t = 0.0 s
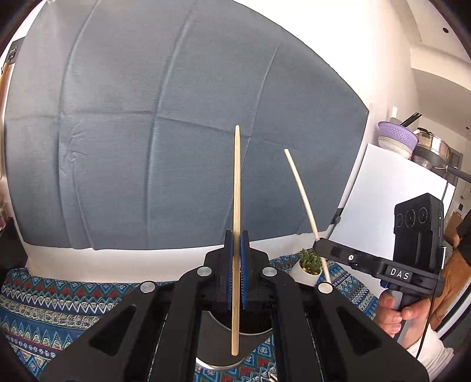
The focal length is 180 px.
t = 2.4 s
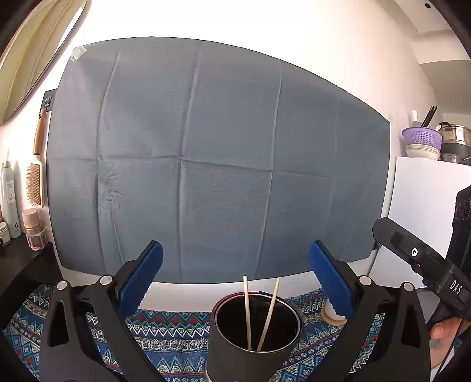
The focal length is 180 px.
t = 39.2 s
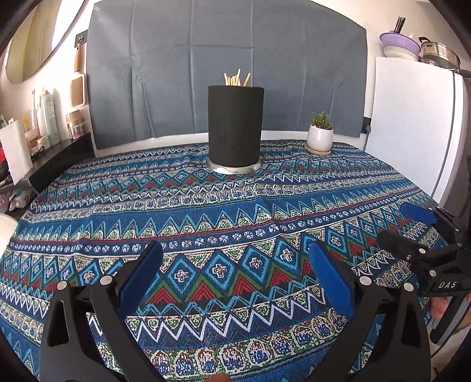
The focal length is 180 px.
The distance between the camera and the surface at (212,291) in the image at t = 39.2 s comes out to 5.6 in.
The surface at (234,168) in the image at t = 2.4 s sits 15.4 in from the camera.
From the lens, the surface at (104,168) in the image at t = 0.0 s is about 10.7 in away.
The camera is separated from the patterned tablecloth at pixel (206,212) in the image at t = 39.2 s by 9.5 in.
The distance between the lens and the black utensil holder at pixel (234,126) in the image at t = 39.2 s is 12.0 in.
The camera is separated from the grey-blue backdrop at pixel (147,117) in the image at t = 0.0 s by 10.8 in.
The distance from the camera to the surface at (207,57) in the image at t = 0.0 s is 10.6 in.
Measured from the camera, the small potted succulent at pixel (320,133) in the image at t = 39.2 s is 17.4 in away.
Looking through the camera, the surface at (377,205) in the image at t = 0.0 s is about 25.2 in away.
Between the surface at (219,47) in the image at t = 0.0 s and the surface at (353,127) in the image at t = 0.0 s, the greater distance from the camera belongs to the surface at (353,127) in the image at t = 0.0 s.
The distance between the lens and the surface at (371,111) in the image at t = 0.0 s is 24.1 in.
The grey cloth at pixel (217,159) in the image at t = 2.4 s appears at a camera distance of 14.9 in.
